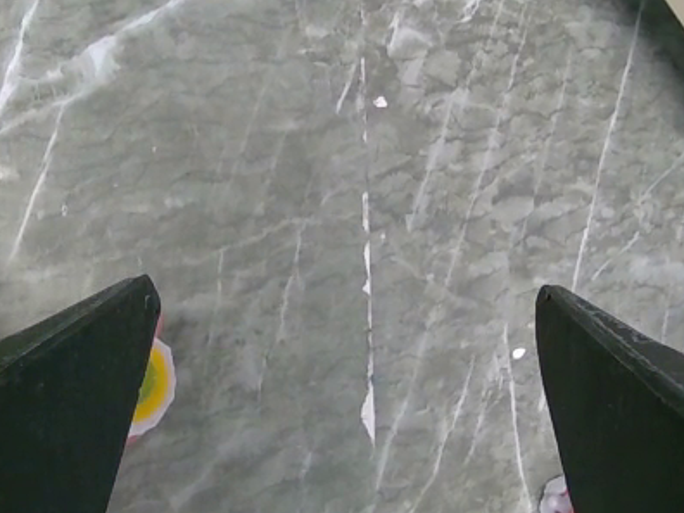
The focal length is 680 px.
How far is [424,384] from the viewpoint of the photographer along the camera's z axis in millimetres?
316

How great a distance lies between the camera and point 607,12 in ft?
1.228

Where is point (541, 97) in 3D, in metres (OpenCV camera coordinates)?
(0.106, -0.084, 0.351)

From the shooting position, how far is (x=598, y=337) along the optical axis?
108mm

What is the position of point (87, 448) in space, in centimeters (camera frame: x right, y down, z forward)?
(-4.3, 3.3, 11.9)

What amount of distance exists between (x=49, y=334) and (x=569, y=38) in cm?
33.2

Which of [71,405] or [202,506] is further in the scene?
[202,506]

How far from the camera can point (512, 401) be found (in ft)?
1.109

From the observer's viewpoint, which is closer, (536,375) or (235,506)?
(235,506)

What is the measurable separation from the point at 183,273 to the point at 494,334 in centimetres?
15.5

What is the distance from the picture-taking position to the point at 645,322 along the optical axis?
15.02 inches

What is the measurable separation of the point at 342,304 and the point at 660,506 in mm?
216

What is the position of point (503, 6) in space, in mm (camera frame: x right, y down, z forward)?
(84, -130, 341)

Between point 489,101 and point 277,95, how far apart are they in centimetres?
11.4

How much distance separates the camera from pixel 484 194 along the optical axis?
0.333 m

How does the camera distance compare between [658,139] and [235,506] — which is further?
[658,139]

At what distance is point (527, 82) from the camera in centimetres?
34.7

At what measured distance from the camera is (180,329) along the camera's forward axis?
0.878ft

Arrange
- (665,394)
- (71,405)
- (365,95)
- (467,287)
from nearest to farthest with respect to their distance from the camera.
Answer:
1. (665,394)
2. (71,405)
3. (365,95)
4. (467,287)

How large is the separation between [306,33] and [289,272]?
0.104m

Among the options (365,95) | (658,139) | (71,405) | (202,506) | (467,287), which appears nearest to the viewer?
(71,405)

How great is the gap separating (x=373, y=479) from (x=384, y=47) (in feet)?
0.641

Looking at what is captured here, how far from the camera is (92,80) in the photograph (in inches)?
10.00
